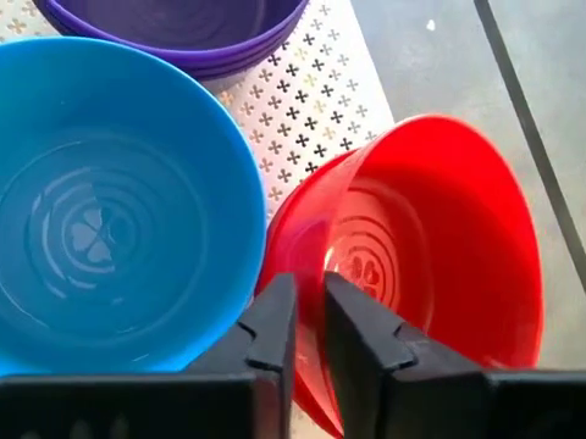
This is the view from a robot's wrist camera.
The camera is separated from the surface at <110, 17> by 185 mm.
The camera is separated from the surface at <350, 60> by 238 mm.
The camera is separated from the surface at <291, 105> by 220 mm.
